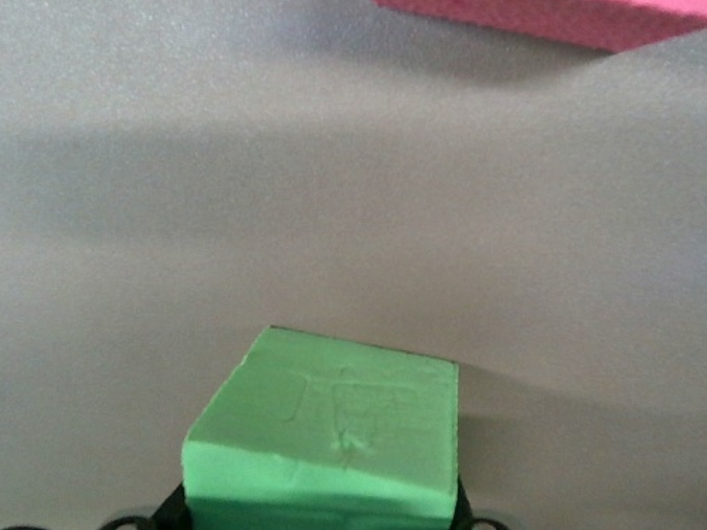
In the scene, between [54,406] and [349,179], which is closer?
[349,179]

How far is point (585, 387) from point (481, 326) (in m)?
0.035

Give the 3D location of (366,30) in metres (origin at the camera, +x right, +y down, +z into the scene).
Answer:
(0.003, -0.058, 0.138)

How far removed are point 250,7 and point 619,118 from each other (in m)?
0.096

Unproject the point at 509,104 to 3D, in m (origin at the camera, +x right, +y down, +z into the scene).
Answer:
(0.039, -0.040, 0.137)

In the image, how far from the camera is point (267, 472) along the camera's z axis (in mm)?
114

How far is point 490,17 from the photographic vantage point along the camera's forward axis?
0.116 meters

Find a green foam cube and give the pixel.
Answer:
(326, 472)

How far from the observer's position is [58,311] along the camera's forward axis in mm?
184

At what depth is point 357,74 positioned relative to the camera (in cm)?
14.2

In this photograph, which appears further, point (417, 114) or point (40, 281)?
point (40, 281)

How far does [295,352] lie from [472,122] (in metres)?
0.078

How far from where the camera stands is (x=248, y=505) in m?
0.118

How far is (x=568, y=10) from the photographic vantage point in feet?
0.296

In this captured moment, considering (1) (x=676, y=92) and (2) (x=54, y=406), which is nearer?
(1) (x=676, y=92)

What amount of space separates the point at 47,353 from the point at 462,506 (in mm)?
150

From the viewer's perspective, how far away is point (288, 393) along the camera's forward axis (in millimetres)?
137

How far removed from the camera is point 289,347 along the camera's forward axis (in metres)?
0.158
